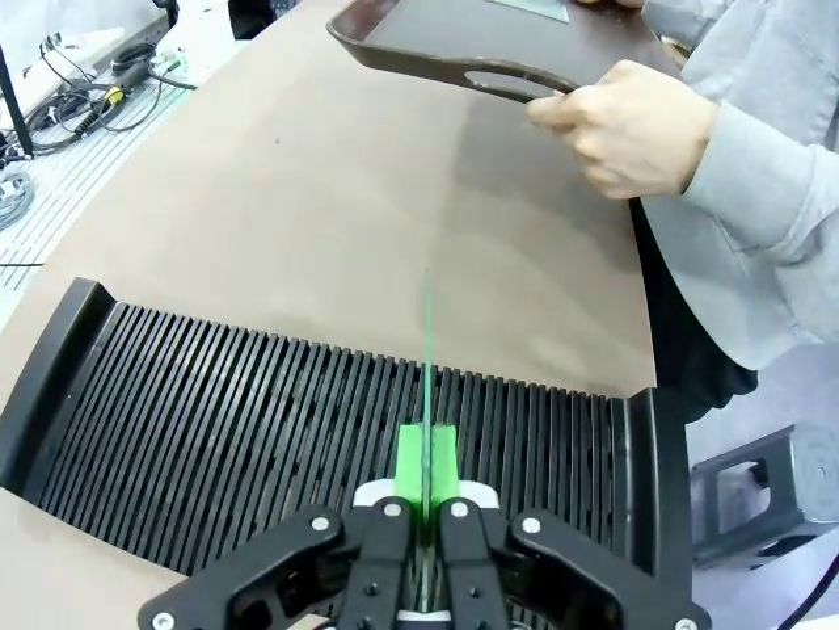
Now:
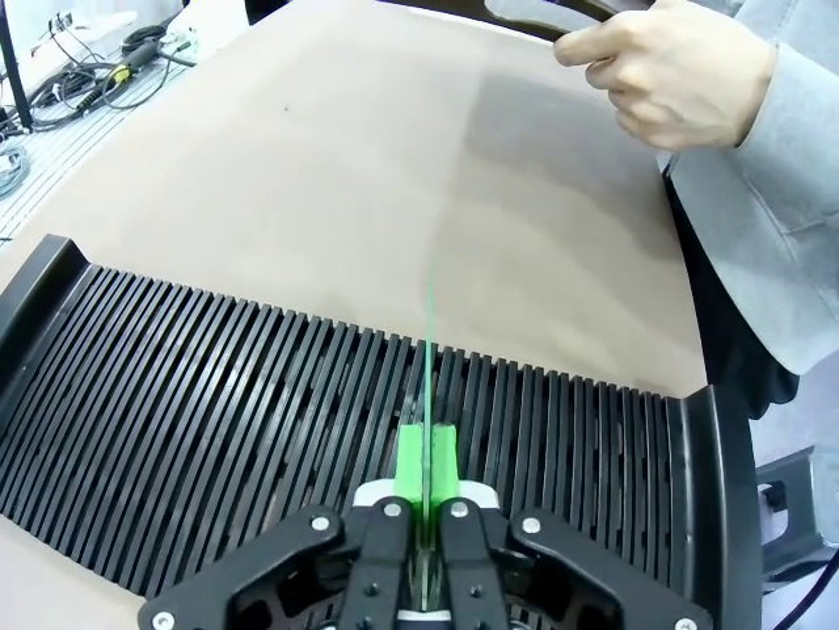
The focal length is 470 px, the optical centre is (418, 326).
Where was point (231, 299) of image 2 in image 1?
[244, 331]
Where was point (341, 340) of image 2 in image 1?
[337, 361]
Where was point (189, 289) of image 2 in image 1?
[207, 323]
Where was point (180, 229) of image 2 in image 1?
[192, 264]
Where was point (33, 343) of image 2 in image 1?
[75, 374]
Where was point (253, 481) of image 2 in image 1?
[273, 479]
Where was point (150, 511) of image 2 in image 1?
[192, 508]
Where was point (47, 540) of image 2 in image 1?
[105, 538]
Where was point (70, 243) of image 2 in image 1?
[98, 285]
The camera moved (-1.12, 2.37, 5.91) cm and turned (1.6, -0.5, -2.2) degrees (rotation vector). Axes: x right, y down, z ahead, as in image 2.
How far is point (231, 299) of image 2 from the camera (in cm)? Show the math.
Same point in image 1: (244, 331)
Lens distortion: too large to triangulate
Depth by eye ≈ 26.7 cm
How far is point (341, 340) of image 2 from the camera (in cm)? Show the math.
Same point in image 1: (337, 361)
Lens distortion: small
With the camera's turn undone = (337, 361) rotated by (-1.6, 0.5, 2.2) degrees = (339, 371)
Parallax in y = 371 - 340 = 31 px
Pixels from centre = 371 - 326 = 45 px
Depth = (focal length · move down - pixels from centre · move ahead) / parallax = (470 · 2.37 - 45 · 5.91) / 31 = (1113.9 - 265.95) / 31 = 847.95 / 31 = 27.4 cm
